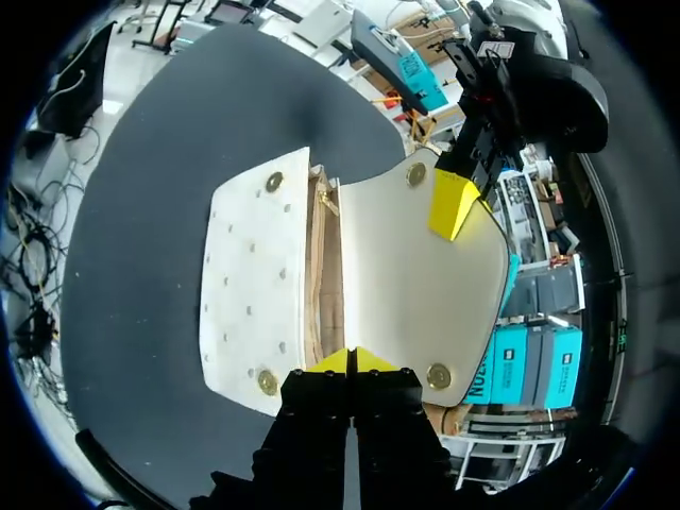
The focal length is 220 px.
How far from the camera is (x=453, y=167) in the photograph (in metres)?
0.115

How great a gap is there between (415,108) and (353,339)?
149.4cm

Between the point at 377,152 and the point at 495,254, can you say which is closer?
the point at 495,254

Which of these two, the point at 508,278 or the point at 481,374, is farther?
the point at 481,374

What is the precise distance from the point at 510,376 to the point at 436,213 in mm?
1007

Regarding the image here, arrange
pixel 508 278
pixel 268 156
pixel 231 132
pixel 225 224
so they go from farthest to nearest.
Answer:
pixel 268 156 → pixel 231 132 → pixel 225 224 → pixel 508 278

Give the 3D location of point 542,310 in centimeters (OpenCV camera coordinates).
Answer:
(102.6, 25.3, 87.2)

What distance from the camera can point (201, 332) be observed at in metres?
0.198

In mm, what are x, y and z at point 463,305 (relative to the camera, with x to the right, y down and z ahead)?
(67, 25, 122)

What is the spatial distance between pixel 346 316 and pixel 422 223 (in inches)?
3.65

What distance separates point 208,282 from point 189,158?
0.167 metres

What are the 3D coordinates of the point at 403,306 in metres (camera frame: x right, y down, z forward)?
(0.036, 0.030, 0.152)

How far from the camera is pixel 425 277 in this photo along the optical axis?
0.143 m

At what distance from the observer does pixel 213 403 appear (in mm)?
192

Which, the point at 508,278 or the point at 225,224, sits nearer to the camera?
the point at 508,278

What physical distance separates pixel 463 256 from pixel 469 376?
7.5cm

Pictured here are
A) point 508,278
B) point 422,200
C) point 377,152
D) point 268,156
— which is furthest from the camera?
point 377,152

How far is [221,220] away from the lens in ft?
0.699

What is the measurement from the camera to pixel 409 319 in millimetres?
147

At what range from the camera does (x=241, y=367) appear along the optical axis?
0.546ft

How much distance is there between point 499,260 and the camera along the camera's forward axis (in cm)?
10.8

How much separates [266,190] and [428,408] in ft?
3.656

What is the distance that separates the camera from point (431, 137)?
10.184ft
